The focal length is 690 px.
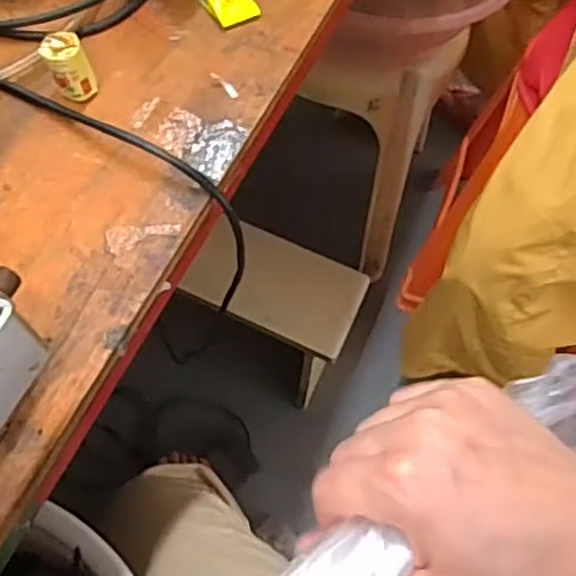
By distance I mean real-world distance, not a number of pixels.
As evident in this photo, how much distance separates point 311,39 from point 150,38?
117 mm

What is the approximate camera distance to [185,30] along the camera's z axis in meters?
0.482

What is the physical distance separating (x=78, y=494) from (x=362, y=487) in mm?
858

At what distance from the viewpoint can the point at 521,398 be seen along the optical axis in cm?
31.2

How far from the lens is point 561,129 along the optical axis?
70.8cm

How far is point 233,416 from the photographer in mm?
1086

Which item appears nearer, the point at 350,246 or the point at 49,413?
the point at 49,413

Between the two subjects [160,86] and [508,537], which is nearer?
[508,537]

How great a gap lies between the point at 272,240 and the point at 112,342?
64.2 cm

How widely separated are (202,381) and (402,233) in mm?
479

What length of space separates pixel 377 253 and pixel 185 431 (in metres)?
0.434

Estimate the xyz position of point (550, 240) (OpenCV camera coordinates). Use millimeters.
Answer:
(260, -48, 703)

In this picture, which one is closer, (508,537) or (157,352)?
(508,537)

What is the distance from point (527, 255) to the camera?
0.722 metres

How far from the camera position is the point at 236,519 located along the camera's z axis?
0.548 m

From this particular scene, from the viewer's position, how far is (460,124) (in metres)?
1.400

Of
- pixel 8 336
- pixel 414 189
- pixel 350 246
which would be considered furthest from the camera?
pixel 414 189

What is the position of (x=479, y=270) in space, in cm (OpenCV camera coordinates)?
(20.5, -2.0, 75.6)

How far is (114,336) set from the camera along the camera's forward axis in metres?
0.370

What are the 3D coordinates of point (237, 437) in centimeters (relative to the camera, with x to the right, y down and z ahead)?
(-8.1, 23.4, 108.6)

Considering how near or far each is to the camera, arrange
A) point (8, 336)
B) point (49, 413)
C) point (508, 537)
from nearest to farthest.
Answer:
point (508, 537)
point (8, 336)
point (49, 413)

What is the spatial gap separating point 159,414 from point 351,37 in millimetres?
616

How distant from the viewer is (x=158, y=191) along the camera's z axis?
1.359 feet
